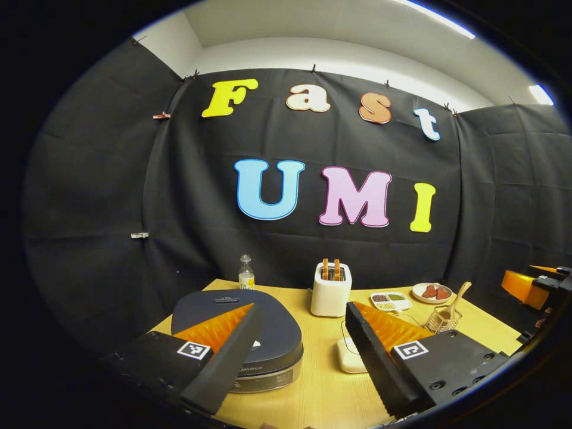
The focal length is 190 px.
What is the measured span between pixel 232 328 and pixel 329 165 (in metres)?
0.867

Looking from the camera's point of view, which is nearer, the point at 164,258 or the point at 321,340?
the point at 321,340

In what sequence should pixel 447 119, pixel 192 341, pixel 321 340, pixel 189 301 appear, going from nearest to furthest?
pixel 192 341 → pixel 189 301 → pixel 321 340 → pixel 447 119

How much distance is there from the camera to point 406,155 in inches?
32.79

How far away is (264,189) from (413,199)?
2.516ft

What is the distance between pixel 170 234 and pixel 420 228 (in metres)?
1.311

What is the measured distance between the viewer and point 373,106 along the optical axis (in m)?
0.820

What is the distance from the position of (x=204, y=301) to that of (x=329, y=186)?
2.395 ft

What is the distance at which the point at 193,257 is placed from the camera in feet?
2.823

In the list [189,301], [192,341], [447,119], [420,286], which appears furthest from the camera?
[447,119]

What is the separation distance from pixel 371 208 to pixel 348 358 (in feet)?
2.423

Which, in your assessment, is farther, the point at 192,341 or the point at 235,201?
the point at 235,201

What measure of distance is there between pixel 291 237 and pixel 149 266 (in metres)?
0.772

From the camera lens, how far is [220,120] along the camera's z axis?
0.868 metres

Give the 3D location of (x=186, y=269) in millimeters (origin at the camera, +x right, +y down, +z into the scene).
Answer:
(-523, 314, 855)

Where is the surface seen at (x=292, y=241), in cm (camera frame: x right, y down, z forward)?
(3.0, 13.8, 86.3)

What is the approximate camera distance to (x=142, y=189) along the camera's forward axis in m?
0.780

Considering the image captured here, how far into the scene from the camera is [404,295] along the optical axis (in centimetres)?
64.4

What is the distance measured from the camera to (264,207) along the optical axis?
2.846ft

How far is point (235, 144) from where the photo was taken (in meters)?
0.869

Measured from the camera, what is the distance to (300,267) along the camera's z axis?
86.0 cm

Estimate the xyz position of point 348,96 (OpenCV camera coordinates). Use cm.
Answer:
(33.0, -76.2, 83.6)

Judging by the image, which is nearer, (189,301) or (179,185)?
(189,301)
